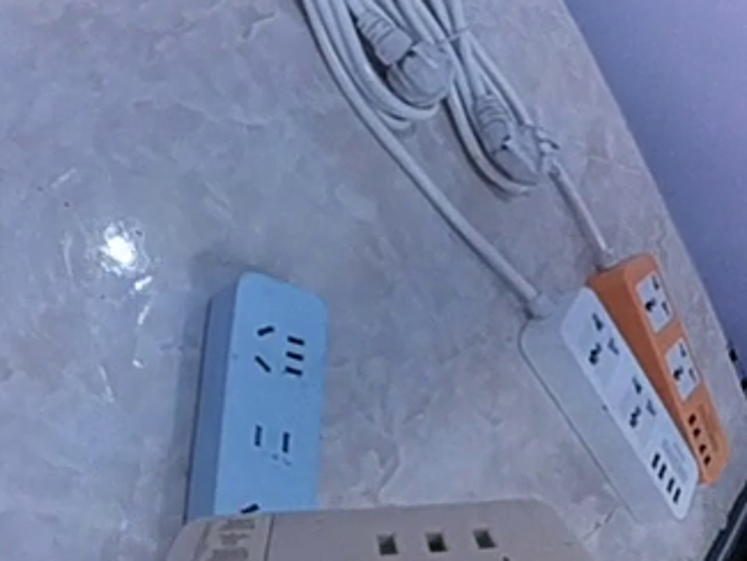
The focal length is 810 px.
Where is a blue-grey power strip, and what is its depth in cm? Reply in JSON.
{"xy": [258, 419], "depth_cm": 30.3}
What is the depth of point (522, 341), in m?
0.456
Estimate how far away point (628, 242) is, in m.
0.567
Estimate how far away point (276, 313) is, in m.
0.320
